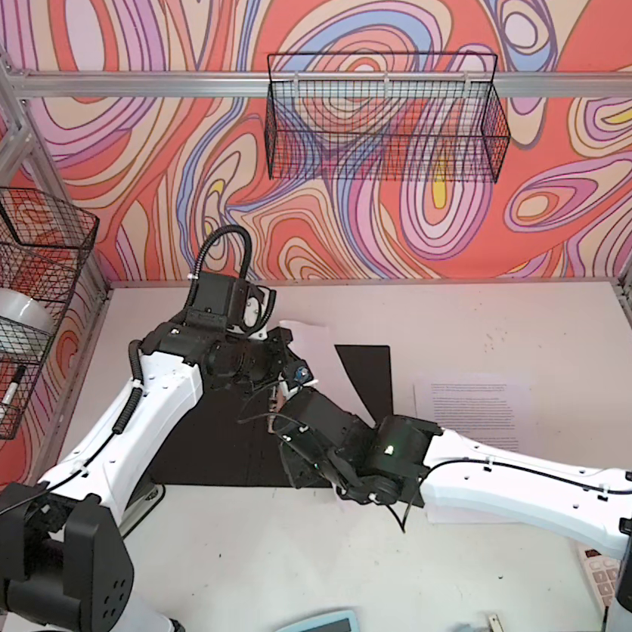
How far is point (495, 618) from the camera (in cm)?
76.4
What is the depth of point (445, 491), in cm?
51.6
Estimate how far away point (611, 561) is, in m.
0.833
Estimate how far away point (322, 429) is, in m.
0.554
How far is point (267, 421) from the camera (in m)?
1.004
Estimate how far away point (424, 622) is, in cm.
80.1
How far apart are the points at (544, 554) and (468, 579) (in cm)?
12.8
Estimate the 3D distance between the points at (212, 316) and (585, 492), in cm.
43.4
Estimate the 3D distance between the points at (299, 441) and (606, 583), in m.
0.559
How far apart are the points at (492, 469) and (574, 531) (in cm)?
8.5
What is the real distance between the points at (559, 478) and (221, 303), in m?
0.410
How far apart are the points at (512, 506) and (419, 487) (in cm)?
8.5
